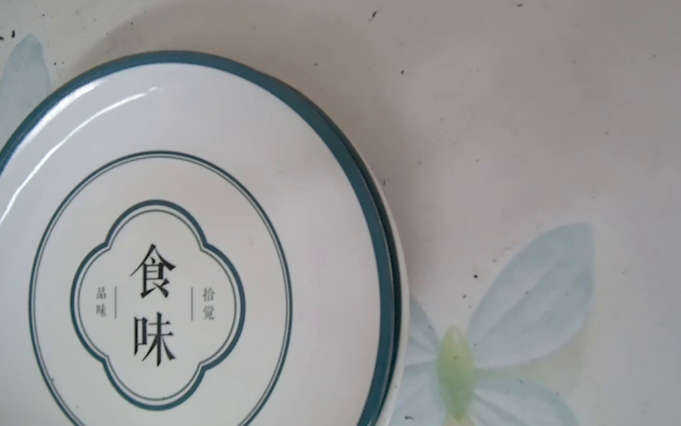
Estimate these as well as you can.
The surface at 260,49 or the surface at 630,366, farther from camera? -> The surface at 260,49.
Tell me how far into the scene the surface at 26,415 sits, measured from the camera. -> Roughly 7.0 inches.
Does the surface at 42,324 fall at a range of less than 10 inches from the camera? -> Yes.
